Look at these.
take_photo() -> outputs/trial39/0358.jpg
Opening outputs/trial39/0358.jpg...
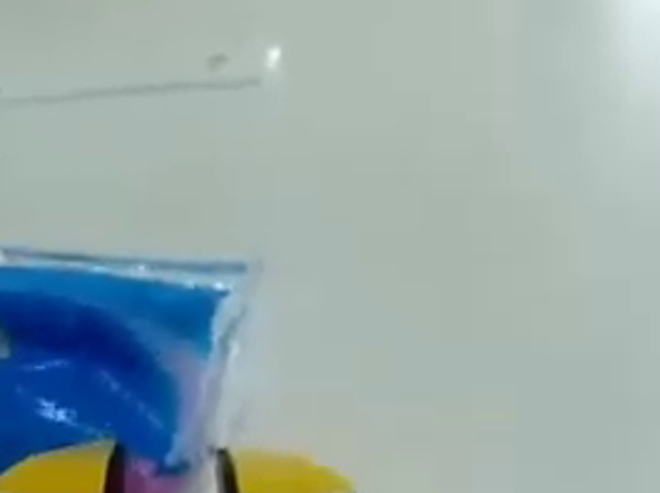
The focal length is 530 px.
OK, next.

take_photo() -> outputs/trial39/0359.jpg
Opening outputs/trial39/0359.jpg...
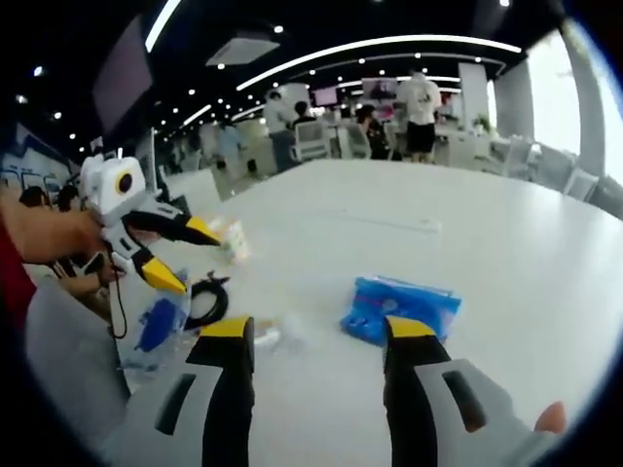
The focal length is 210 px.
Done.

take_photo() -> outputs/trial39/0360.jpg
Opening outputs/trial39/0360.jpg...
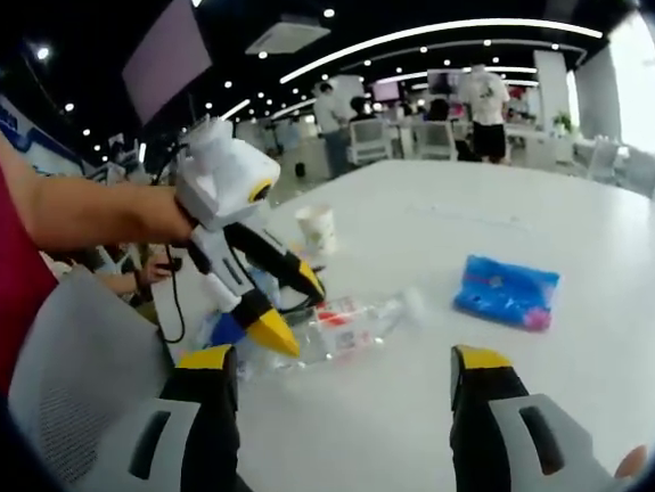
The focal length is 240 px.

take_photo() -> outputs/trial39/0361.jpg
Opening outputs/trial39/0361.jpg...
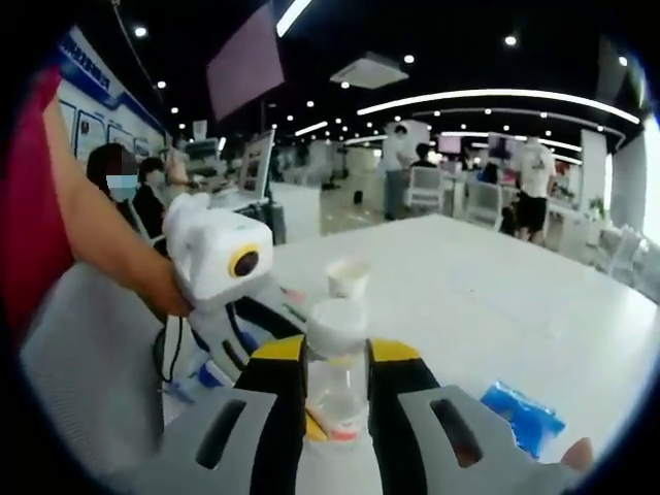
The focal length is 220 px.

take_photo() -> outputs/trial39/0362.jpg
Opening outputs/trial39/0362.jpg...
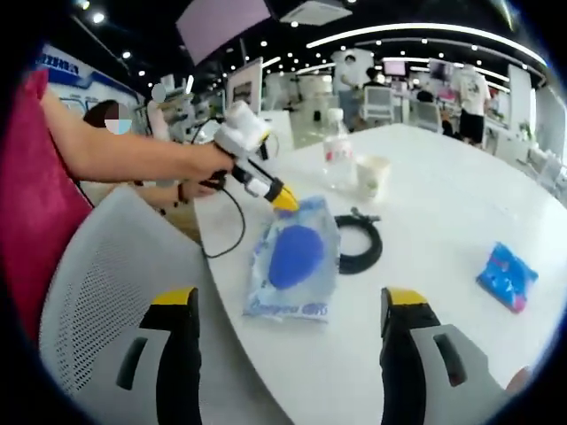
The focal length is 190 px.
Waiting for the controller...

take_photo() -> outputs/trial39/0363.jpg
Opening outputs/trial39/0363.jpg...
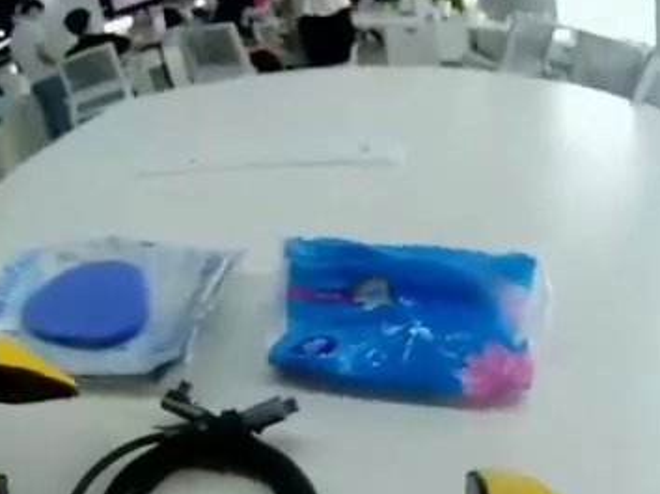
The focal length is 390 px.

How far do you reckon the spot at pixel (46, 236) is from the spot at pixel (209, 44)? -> 233.0 centimetres.
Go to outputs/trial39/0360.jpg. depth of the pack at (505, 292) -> 23.2 centimetres.
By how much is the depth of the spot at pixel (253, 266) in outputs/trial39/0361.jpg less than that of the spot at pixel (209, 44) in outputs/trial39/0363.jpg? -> 208.3 centimetres.
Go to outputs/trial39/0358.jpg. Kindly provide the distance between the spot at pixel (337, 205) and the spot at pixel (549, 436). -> 12.5 centimetres.
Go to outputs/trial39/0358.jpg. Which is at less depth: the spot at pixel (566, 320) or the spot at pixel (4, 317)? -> The spot at pixel (4, 317).
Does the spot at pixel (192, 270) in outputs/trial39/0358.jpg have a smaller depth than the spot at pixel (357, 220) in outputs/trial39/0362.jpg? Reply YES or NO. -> YES.
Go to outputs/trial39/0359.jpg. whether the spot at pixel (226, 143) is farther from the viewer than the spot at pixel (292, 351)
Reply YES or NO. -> YES.
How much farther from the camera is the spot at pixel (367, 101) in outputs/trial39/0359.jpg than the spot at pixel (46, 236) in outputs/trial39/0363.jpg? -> 242.2 centimetres.
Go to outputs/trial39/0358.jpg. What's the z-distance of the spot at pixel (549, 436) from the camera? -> 13.8 centimetres.
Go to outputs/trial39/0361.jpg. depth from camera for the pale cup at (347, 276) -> 34.1 centimetres.
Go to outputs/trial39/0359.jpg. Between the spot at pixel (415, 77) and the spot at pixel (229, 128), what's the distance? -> 424.7 centimetres.
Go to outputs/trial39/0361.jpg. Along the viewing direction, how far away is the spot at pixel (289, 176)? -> 476.0 centimetres.
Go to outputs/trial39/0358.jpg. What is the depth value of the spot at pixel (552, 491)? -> 12.5 centimetres.
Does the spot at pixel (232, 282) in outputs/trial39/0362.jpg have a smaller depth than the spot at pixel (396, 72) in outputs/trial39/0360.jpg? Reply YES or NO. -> YES.
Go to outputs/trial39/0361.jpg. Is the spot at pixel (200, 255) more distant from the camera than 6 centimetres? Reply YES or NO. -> YES.
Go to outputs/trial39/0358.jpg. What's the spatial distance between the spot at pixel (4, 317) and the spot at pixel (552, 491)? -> 16.4 centimetres.
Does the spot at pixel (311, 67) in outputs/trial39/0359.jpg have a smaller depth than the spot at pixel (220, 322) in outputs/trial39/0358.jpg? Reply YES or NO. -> NO.
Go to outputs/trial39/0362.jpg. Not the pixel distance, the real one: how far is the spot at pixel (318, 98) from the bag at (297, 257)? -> 474.3 centimetres.
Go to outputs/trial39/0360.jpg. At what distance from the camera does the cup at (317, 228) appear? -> 42.5 centimetres.
